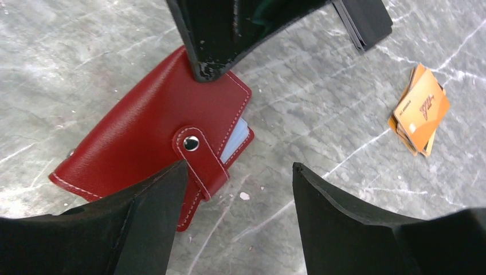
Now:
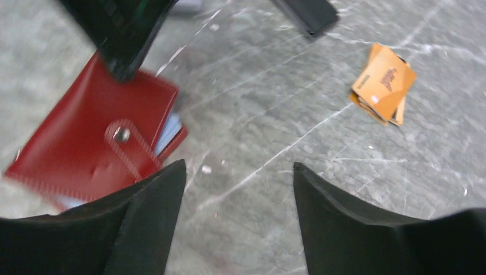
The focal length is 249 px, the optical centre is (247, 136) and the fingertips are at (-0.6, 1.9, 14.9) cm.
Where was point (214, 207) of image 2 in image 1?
[249, 239]
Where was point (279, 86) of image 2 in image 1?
[325, 103]
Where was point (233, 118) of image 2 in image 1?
[276, 137]
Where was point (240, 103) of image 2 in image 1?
[285, 119]
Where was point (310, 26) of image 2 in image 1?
[364, 35]
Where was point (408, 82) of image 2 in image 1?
[442, 111]
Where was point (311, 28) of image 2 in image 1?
[364, 38]
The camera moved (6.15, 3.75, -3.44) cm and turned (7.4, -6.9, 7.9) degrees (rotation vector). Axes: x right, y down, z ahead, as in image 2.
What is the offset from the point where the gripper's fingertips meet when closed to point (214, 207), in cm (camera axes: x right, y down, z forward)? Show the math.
In image 1: (249, 239)
Lens distortion: small
Without the rotation = (249, 239) rotated by (-7.4, 6.9, -7.9) degrees = (298, 277)
Shift in x = 298 - 214 = 84 px
Pixels from centre = 298 - 247 = 51 px
Depth = (focal length * move right - pixels from centre * move ahead) / shift = (249 * 6.15 - 51 * (-3.44)) / 84 = (1531.35 - (-175.44)) / 84 = 1706.79 / 84 = 20.3 cm
Right of the camera = (x - centre x) * depth / focal length = (214 - 247) * 20.3 / 249 = -2.7 cm
Down from the camera = (y - centre y) * depth / focal length = (207 - 136) * 20.3 / 249 = 5.8 cm
From the fingertips = (right, down, depth) - fingertips = (-2.7, 5.8, 20.3) - (-0.6, 1.9, 14.9) = (-2.1, 3.9, 5.4) cm
If I closed now, would that point be between the fingertips? no
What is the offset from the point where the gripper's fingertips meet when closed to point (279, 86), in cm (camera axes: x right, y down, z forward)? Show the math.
In image 1: (325, 103)
Lens distortion: small
Without the rotation = (325, 103) rotated by (-7.4, 6.9, -7.9) degrees = (355, 122)
Shift in x = 355 - 279 = 76 px
Pixels from centre = 355 - 247 = 108 px
Depth = (focal length * move right - pixels from centre * move ahead) / shift = (249 * 6.15 - 108 * (-3.44)) / 76 = (1531.35 - (-371.52)) / 76 = 1902.87 / 76 = 25.0 cm
Right of the camera = (x - centre x) * depth / focal length = (279 - 247) * 25.0 / 249 = 3.2 cm
Down from the camera = (y - centre y) * depth / focal length = (86 - 136) * 25.0 / 249 = -5.0 cm
From the fingertips = (right, down, depth) - fingertips = (3.2, -5.0, 25.0) - (-0.6, 1.9, 14.9) = (3.8, -6.9, 10.1) cm
If I closed now, would that point be between the fingertips? no
